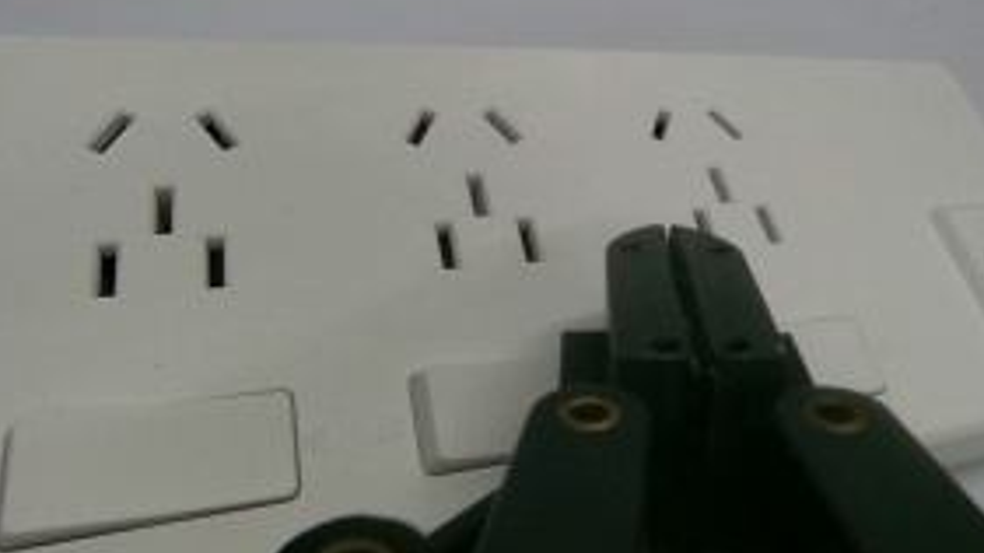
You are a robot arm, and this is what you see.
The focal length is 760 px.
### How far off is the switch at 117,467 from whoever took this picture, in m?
Depth: 0.084 meters.

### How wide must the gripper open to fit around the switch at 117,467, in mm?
14 millimeters or so.

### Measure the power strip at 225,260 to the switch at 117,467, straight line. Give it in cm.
It comes to 2.9 centimeters.

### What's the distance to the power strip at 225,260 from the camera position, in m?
About 0.102 meters from the camera.

